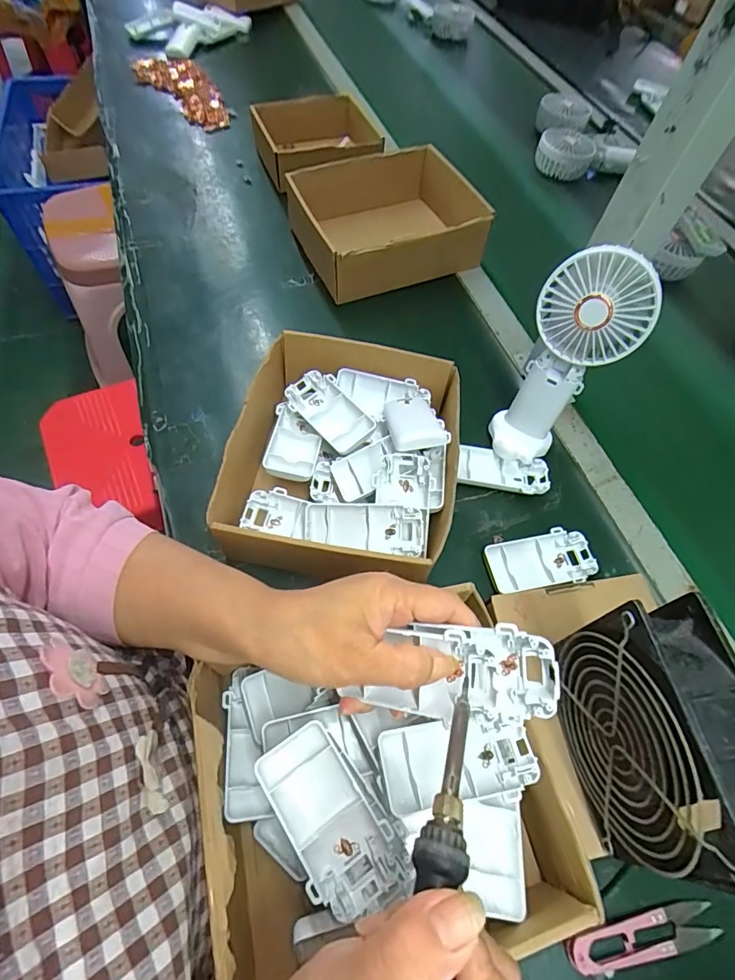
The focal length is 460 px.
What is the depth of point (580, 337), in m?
0.36
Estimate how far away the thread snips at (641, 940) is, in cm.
29.4
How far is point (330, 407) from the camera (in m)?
0.43
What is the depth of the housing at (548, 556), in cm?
41.3
